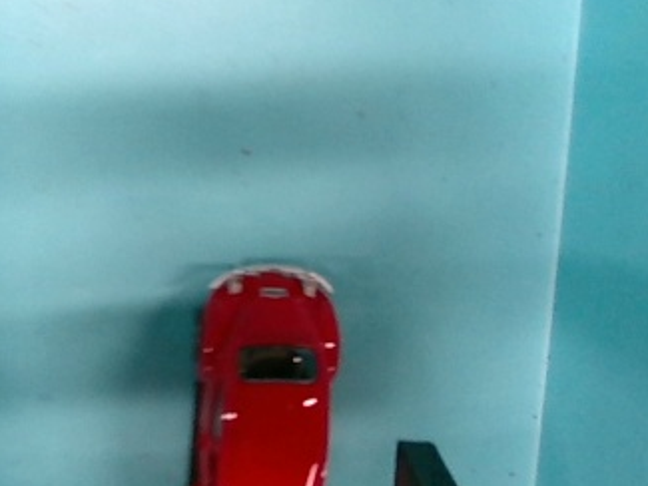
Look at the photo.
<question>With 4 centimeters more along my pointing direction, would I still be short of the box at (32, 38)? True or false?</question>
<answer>true</answer>
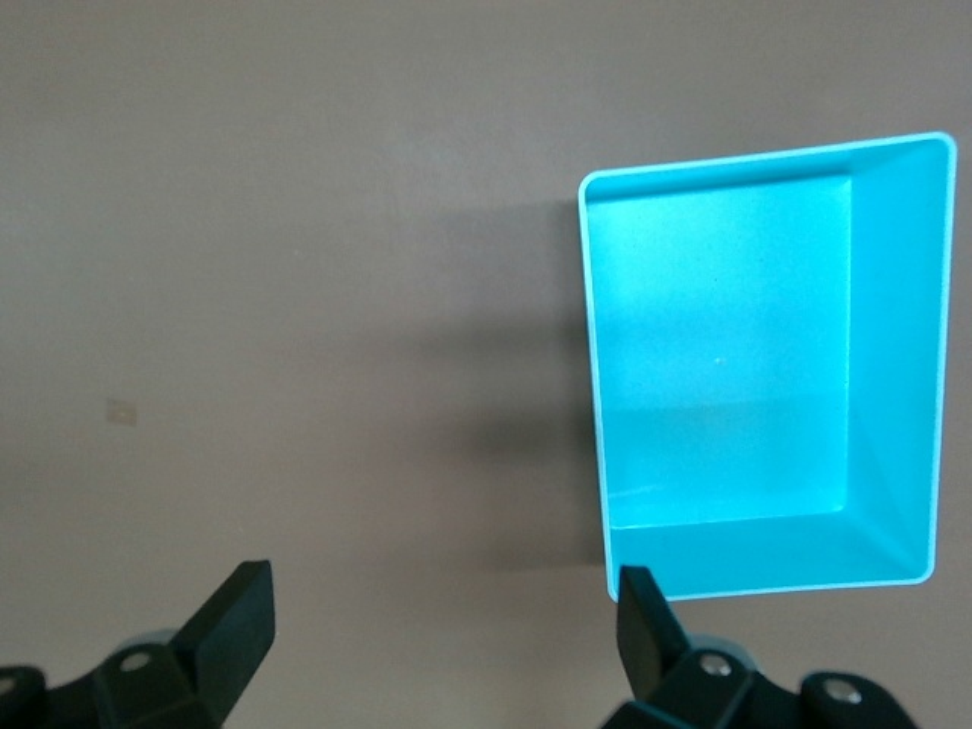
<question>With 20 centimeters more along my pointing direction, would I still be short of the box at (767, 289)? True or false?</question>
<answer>true</answer>
